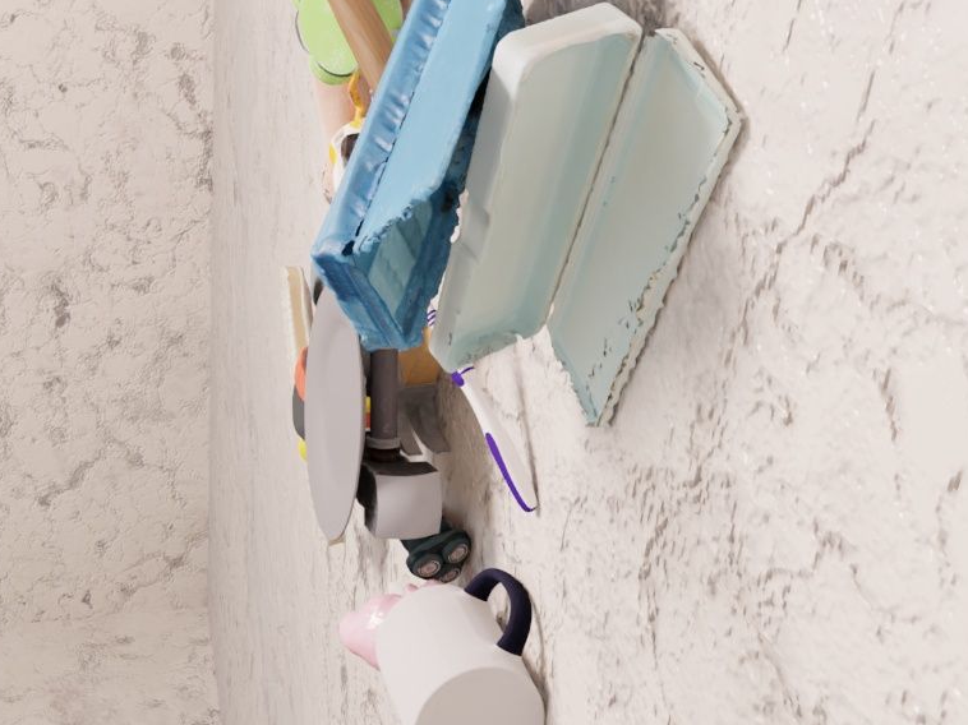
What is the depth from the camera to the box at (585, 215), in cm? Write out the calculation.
Edges: (599, 4), (457, 371)
True size across the line of sight ≈ 17.6 cm
Size in pixels = √((599 - 457)² + (371 - 4)²) = 394 px
Focal length ≈ 1170 px
Depth = focal length · true size / size in pixels = 1170 · 17.6 / 394 = 52.3 cm
